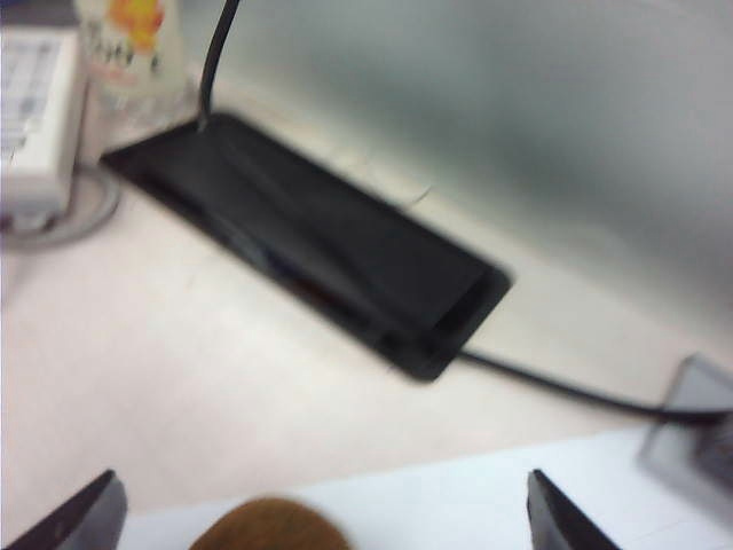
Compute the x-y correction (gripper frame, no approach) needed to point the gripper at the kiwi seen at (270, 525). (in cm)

2.4 cm left, 7.2 cm down.

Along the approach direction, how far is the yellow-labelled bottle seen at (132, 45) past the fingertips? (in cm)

30.1 cm forward.

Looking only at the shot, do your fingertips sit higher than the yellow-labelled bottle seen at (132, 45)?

No.

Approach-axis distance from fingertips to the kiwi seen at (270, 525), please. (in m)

Approx. 0.036 m.

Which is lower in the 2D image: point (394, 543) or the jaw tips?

Point (394, 543).

